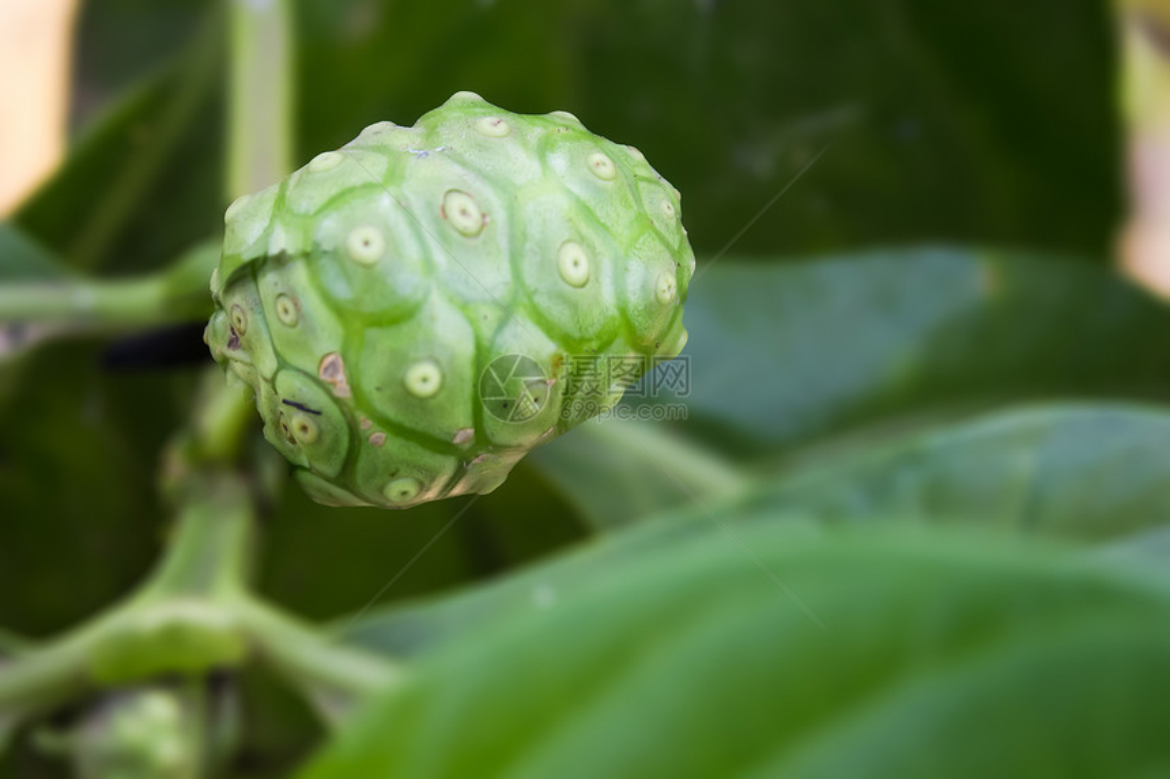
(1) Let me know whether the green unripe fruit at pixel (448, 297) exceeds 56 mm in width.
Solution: No.
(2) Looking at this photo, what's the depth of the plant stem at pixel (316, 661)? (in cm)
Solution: 23.4 cm.
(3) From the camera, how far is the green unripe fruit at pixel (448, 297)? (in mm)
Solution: 159 mm.
